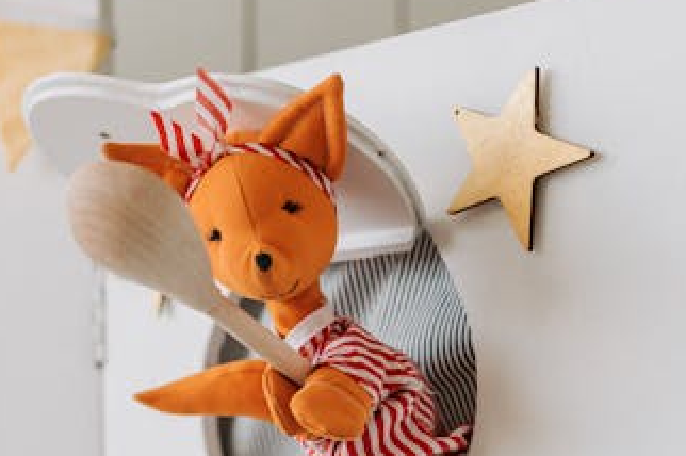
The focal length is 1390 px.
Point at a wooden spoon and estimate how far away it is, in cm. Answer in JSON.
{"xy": [160, 252], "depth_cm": 69.6}
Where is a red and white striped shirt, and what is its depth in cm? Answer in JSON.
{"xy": [388, 433], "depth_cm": 81.1}
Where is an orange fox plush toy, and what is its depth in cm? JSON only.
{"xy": [284, 271], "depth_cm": 75.5}
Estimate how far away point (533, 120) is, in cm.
82.0
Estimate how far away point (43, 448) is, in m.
1.162
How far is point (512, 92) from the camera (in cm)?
83.7
